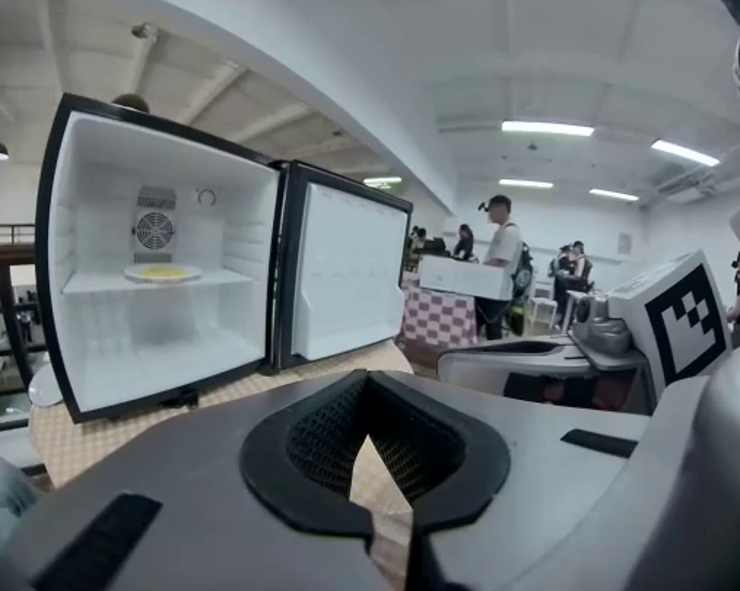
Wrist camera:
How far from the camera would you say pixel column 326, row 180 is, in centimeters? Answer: 42.9 centimeters.
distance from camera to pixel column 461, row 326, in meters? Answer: 1.603 meters.
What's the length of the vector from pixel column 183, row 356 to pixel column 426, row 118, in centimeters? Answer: 414.3 centimeters.
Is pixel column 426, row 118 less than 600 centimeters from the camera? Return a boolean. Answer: True
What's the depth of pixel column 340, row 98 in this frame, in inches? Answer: 54.4 inches.
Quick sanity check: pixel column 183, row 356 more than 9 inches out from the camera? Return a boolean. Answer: True
